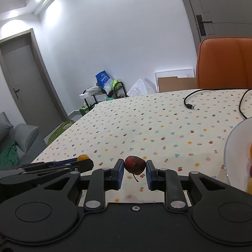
Less than 30 cm between the lens and the dark red strawberry located at x=134, y=164?
Answer:
Yes.
which of point x=86, y=61 and the white plate located at x=235, y=135 does the camera see from farther away
Tell me briefly.
Answer:
It's point x=86, y=61.
what depth is point x=46, y=174 at
Report lengths in centimeters. A rough figure will do. Tell me briefly.
Answer:
Approximately 12 cm.
How far away does point x=130, y=20 sit from the point where this was shot in centimeters? A rough figure will do. Tell me briefly.
Answer:
Roughly 134 cm.
